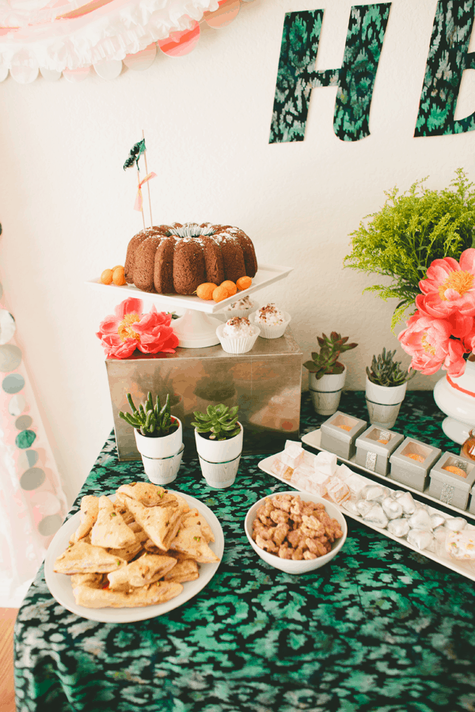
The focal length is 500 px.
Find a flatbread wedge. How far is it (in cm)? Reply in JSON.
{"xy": [127, 597], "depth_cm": 68.9}
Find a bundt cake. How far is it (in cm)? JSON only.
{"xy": [188, 257], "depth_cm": 89.4}
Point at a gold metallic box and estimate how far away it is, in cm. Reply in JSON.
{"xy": [216, 385], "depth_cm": 96.4}
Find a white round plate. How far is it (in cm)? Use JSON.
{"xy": [136, 613], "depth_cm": 68.5}
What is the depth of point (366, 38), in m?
0.982
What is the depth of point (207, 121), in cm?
106.9
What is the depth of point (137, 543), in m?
0.735
